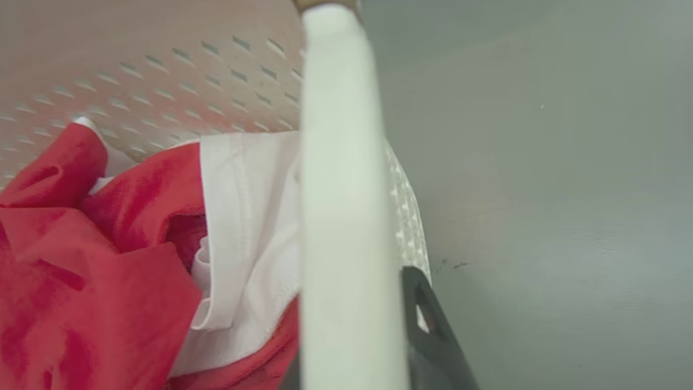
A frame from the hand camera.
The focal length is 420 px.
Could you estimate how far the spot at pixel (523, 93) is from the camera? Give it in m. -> 0.359m
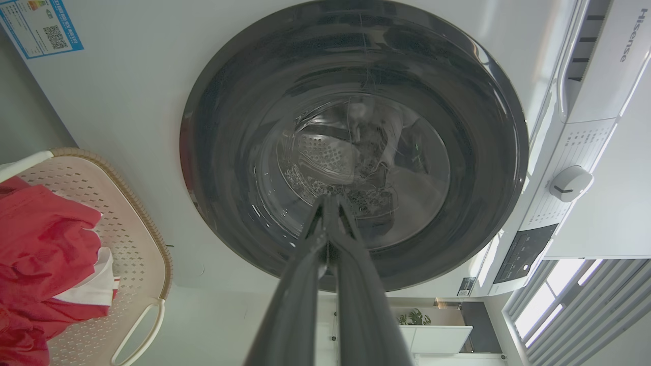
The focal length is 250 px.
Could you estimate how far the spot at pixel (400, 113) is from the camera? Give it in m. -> 0.321m
